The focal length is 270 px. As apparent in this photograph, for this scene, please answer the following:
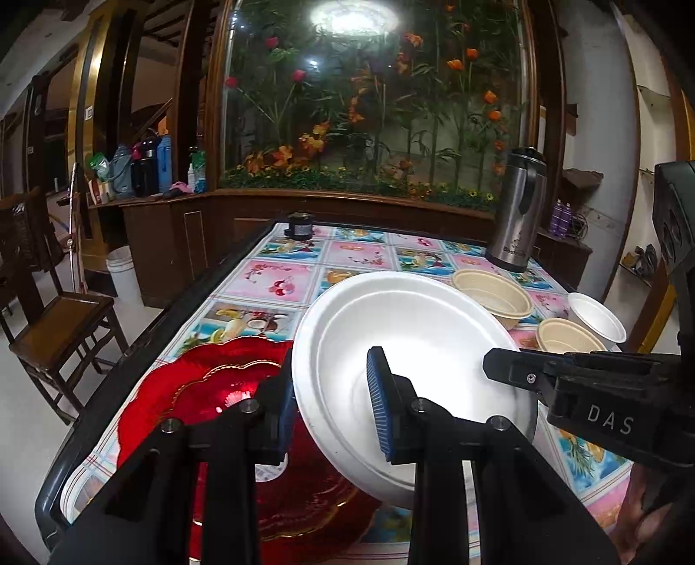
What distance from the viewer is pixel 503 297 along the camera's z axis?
1.315 feet

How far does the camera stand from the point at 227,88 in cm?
110.9

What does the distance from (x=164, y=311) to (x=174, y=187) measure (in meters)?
1.287

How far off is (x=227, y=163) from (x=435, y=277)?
1.348 metres

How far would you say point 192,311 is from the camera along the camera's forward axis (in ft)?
1.128

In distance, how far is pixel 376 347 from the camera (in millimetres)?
123

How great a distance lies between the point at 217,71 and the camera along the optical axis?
1.000 metres

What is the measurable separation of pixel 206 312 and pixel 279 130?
1244 mm

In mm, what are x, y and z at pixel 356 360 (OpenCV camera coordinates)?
(12, 40, 139)

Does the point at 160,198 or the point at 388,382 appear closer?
the point at 388,382

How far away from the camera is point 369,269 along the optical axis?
506mm

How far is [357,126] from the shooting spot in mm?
1207

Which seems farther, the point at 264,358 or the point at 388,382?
the point at 264,358

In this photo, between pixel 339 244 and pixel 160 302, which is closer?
pixel 339 244

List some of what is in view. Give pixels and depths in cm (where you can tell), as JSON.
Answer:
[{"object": "red scalloped plate", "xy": [209, 391], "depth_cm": 20.6}, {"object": "white foam plate", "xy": [413, 330], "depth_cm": 16.0}, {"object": "table", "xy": [278, 278], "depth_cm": 44.6}, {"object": "wooden chair", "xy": [57, 317]}]

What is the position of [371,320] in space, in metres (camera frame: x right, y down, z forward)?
(0.021, 0.020, 0.151)

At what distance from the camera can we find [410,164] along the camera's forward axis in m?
1.300

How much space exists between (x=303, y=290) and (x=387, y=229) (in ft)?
1.313
